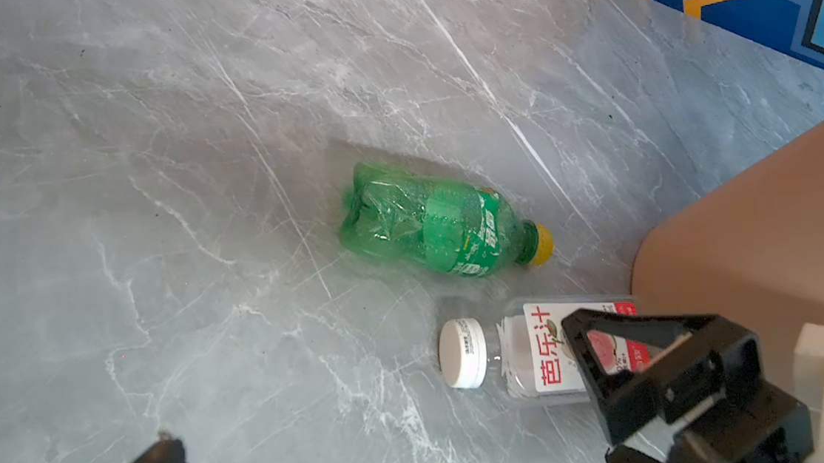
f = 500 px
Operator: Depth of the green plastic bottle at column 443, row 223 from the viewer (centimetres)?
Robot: About 32.2 centimetres.
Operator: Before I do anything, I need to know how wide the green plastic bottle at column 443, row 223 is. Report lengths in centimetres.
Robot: About 5.7 centimetres.
